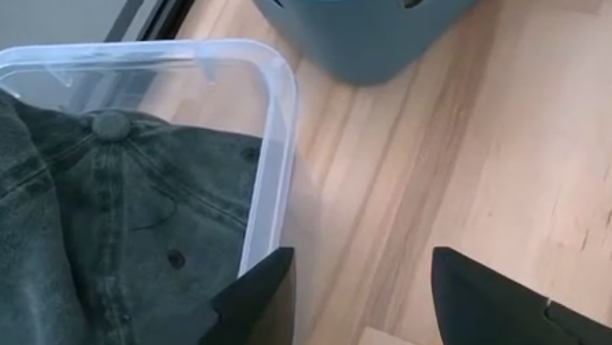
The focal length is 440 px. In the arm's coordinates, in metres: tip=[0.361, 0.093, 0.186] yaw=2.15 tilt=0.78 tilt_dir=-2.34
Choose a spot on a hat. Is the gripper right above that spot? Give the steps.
Hat: at (51, 244)
Where the gripper would land: (408, 340)
Error right in the picture ~ -0.123 m
Error up in the picture ~ 0.022 m
Picture right, in the arm's axes = (cos(yaw), sin(yaw)) = (cos(2.15), sin(2.15)) = (-0.547, 0.837)
Picture up, in the arm's axes = (-sin(yaw), cos(yaw)) = (-0.837, -0.547)
Move = error right * picture right + error up * picture up = -0.123 * (-0.547, 0.837) + 0.022 * (-0.837, -0.547) = (0.049, -0.115) m
Goal = tip + move = (0.361, 0.093) + (0.049, -0.115) = (0.410, -0.022) m
Distance to move = sqrt(0.049**2 + (-0.115)**2) = 0.125 m
Lined up (within 0.02 m)? 0.125 >= 0.02, so no
